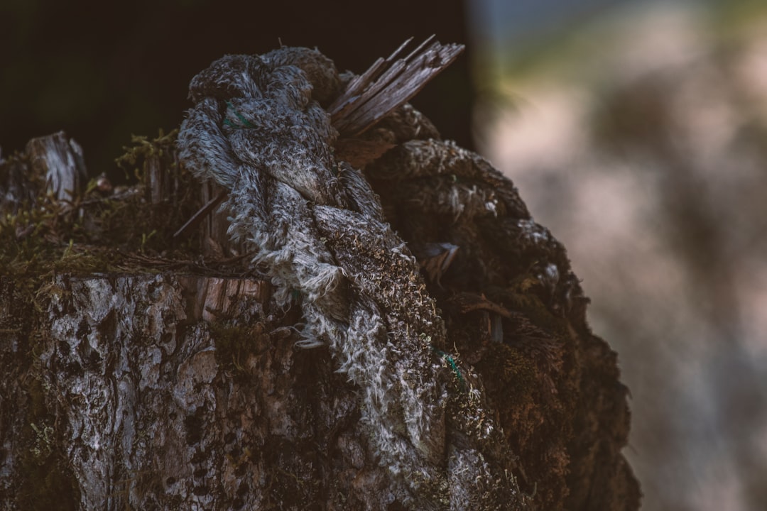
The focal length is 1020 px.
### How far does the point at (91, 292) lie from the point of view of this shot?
42.5 centimeters.

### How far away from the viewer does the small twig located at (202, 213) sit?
46.8 centimeters.

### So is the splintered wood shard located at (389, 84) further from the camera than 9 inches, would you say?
Yes.

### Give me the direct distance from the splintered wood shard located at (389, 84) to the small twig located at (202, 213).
10.8 centimeters.

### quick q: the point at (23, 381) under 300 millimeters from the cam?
No.

